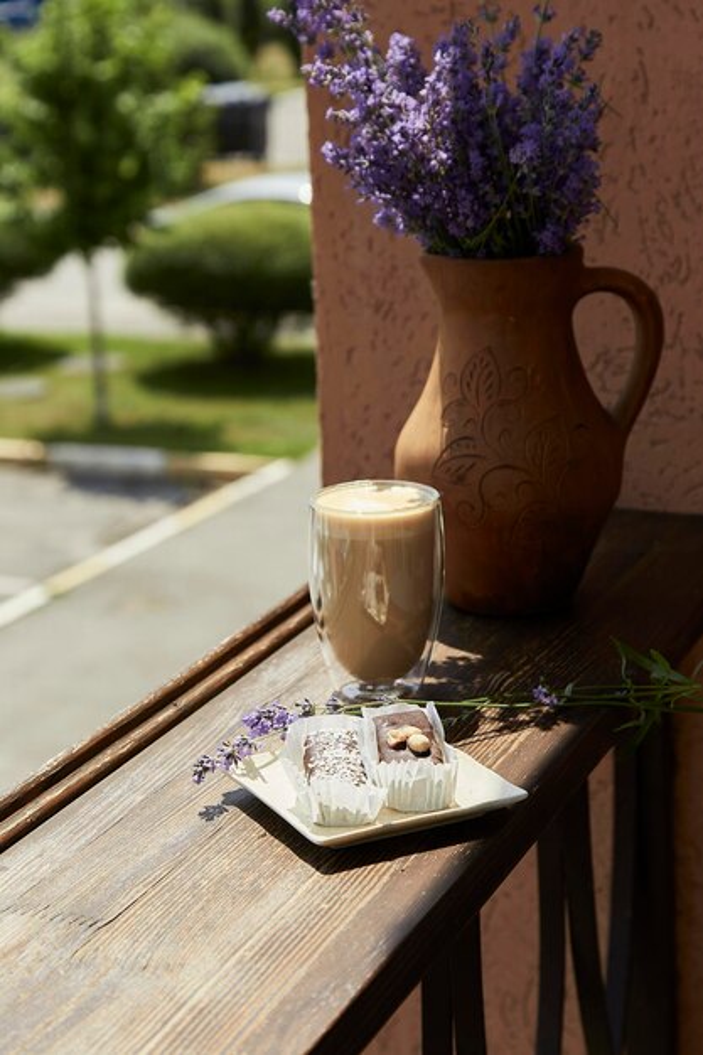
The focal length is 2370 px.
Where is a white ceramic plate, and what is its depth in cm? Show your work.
Position in the image: (390, 819)
Opposite edges: (231, 776), (521, 799)
Size in the image = √((521 − 231)² + (799 − 776)²) = 291 px
True size ≈ 17.5 cm
Depth = focal length × true size ÷ size in the image = 2370 × 17.5 ÷ 291 = 142.5 cm
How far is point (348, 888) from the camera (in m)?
1.352
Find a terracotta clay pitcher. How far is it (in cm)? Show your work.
Position in the image: (523, 427)
Opposite edges: (506, 612), (536, 258)
Size in the image = √((536 − 506)² + (612 − 258)²) = 355 px
True size ≈ 24.9 cm
Depth = focal length × true size ÷ size in the image = 2370 × 24.9 ÷ 355 = 166.2 cm
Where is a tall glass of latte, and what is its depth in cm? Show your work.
Position in the image: (376, 583)
Opposite edges: (376, 481), (376, 698)
Size in the image = 698 − 481 = 217 px
True size ≈ 14.4 cm
Depth = focal length × true size ÷ size in the image = 2370 × 14.4 ÷ 217 = 157.3 cm
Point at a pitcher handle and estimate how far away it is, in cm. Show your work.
Position in the image: (643, 336)
Opposite edges: (622, 270), (629, 430)
Size in the image = √((629 − 622)² + (430 − 270)²) = 160 px
True size ≈ 11.5 cm
Depth = focal length × true size ÷ size in the image = 2370 × 11.5 ÷ 160 = 170.3 cm
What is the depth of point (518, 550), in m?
1.663
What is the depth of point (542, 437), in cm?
164.2
